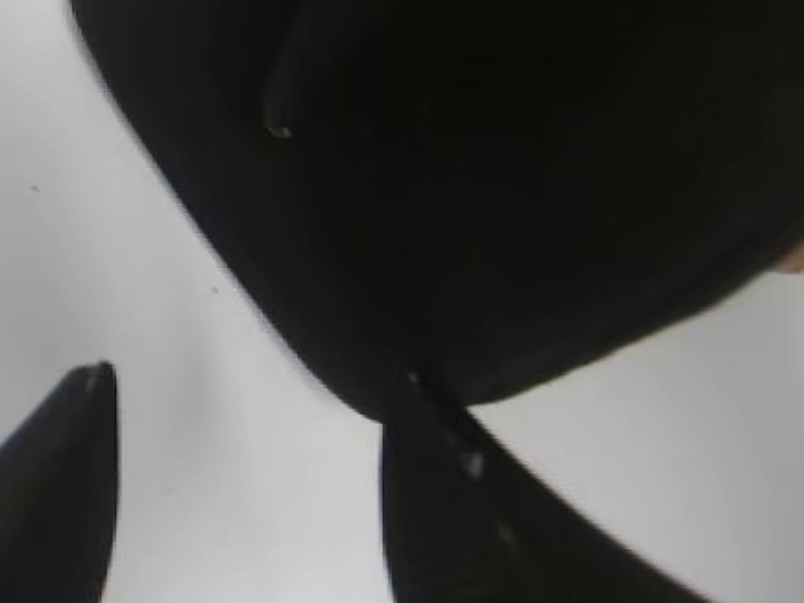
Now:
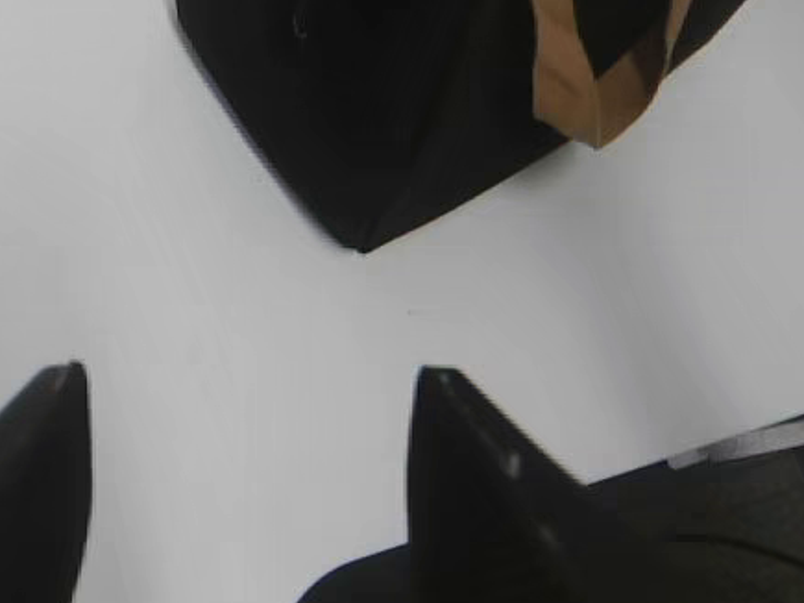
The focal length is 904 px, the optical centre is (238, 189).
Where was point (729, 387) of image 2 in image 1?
out of view
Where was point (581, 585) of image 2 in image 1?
on the gripper
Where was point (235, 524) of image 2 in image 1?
out of view
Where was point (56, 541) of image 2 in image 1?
on the gripper
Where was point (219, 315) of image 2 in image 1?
hidden
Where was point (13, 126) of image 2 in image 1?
out of view
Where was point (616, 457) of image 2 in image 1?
out of view
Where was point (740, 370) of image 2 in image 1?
out of view
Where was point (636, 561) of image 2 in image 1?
on the gripper
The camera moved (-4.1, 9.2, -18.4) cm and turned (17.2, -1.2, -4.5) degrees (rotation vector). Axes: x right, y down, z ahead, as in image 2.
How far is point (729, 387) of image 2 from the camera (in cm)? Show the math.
Match in image 1: out of view, so can't triangulate
Estimated depth: about 41.5 cm
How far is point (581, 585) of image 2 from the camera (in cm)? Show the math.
Match in image 1: it moves with the camera, so can't triangulate
Estimated depth: about 7.2 cm
